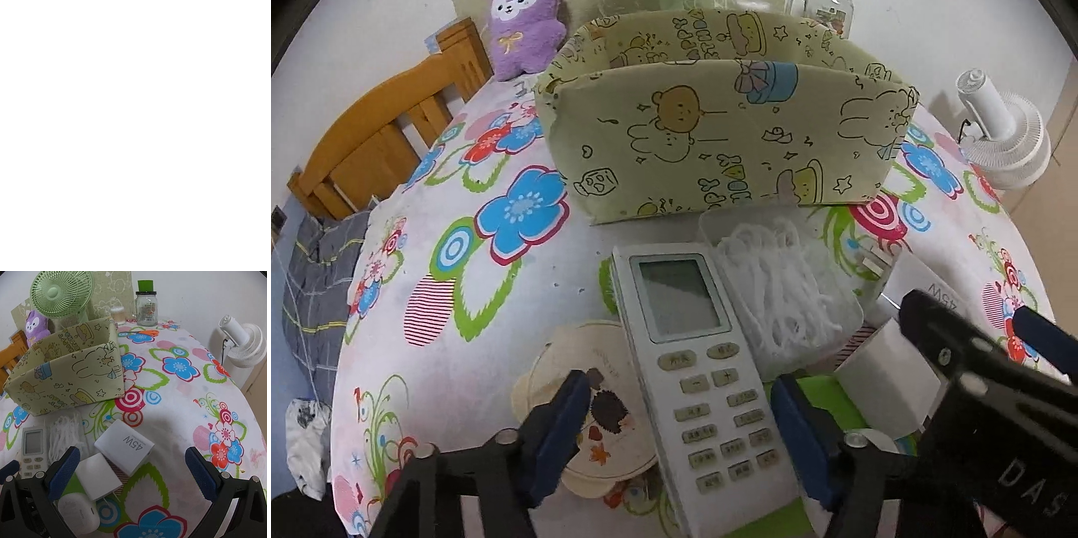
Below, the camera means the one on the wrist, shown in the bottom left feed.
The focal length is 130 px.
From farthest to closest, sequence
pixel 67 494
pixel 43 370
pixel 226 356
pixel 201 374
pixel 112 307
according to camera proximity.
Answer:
pixel 226 356
pixel 112 307
pixel 201 374
pixel 43 370
pixel 67 494

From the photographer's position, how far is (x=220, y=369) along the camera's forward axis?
9.40 inches

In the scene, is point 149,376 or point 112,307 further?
point 112,307

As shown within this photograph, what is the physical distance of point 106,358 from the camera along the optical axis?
5.48 inches

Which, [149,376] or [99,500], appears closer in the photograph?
[99,500]

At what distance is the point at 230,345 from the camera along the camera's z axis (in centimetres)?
44.2

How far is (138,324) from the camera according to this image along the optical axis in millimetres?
408

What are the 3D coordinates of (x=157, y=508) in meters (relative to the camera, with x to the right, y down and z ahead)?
(0.028, 0.119, 0.107)

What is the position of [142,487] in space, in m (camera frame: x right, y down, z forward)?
(0.011, 0.097, 0.126)

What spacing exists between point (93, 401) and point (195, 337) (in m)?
0.685

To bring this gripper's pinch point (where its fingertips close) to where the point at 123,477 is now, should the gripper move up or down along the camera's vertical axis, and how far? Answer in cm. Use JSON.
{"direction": "down", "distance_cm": 4.4}

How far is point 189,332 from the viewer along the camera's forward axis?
1.836 ft

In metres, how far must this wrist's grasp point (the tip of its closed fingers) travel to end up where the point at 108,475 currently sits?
0.042

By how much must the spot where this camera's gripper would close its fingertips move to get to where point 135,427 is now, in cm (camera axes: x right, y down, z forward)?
(0.3, -1.2, 4.6)

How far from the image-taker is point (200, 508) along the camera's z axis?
0.098m

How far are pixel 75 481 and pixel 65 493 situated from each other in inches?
0.92

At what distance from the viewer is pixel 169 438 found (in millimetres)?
160

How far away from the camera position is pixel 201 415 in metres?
0.174

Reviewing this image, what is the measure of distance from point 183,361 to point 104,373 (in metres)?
0.188

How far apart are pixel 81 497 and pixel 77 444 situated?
71 mm

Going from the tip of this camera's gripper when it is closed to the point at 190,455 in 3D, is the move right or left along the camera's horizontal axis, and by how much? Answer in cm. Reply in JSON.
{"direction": "right", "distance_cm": 4.9}

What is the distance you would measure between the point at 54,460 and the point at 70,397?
0.095 meters

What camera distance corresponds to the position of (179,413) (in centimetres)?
18.0

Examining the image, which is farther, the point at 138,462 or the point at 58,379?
the point at 58,379

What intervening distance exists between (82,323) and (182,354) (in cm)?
23.7

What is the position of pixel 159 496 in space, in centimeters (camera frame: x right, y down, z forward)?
(3.0, 10.7, 11.6)

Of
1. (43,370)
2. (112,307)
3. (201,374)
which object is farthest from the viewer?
(112,307)
